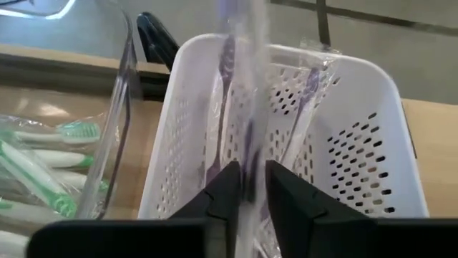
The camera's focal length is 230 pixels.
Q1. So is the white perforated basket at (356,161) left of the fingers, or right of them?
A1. Relative to my fingers, the white perforated basket at (356,161) is on my right.

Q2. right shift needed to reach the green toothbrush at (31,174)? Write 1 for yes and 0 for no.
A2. 0

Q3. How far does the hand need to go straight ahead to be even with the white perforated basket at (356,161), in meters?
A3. In the pointing direction, the distance still to close between the jaws and the white perforated basket at (356,161) is 0.064 meters.

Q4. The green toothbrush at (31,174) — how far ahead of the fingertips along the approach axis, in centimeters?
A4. The along-axis distance from the fingertips to the green toothbrush at (31,174) works out to 4.0 centimeters.

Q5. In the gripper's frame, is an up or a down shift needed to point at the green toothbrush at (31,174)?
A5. In the gripper's frame, pointing straight at the green toothbrush at (31,174) requires the gripper to move down.

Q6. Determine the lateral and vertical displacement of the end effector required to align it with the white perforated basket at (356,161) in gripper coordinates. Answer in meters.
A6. To line the gripper up with the white perforated basket at (356,161) in its own frame, it should move 0.085 meters right and 0.031 meters down.

